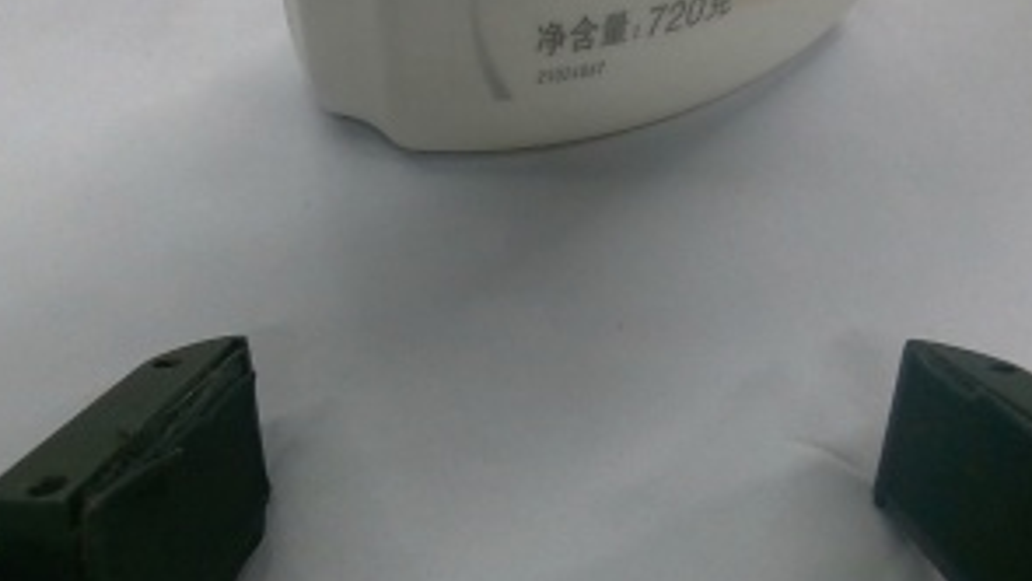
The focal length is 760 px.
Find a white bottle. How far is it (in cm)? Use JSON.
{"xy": [481, 61], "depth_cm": 10.4}
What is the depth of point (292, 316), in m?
0.113
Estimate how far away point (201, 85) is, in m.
0.131
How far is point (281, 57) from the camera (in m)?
0.134
